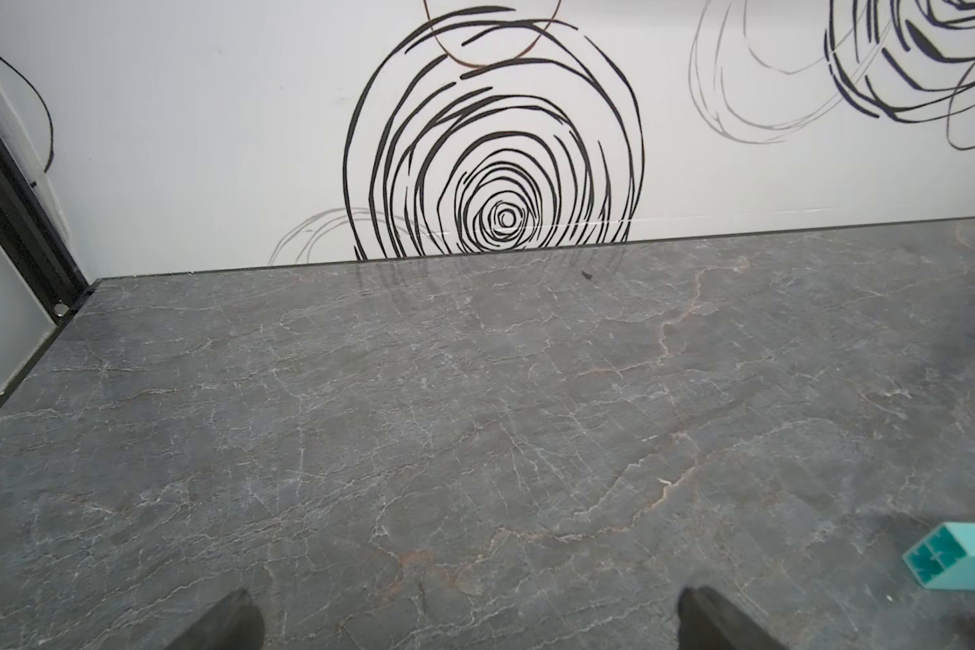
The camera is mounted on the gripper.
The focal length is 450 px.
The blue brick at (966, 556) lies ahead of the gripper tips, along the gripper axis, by eight centimetres.
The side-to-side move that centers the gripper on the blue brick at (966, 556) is twenty-three centimetres right.
